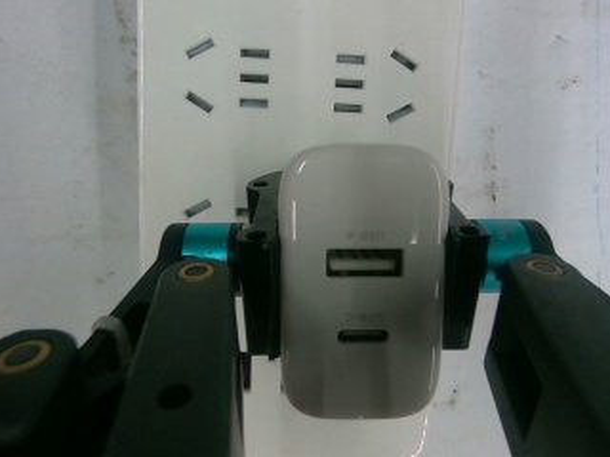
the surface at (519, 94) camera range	5 inches
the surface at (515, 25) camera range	5 inches
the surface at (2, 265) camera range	6 inches
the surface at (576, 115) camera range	6 inches
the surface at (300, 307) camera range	3 inches
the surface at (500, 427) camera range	6 inches
